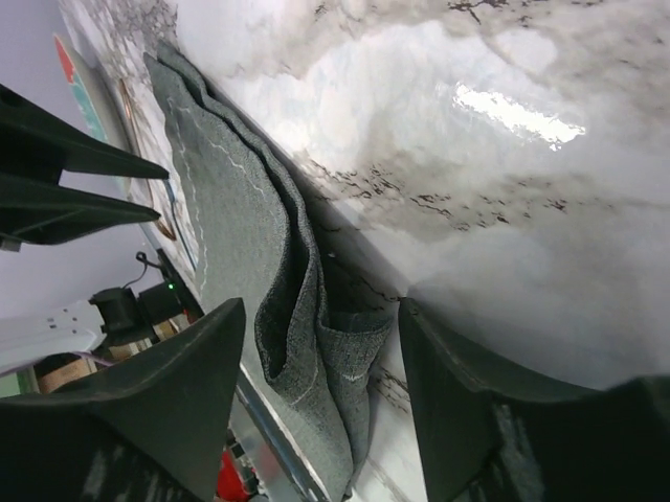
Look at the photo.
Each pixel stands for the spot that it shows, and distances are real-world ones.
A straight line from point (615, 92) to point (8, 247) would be 30.4 cm long.
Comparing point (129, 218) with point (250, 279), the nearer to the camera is point (129, 218).
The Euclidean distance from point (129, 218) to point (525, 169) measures 21.9 cm.
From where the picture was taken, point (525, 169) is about 9.1 cm away.
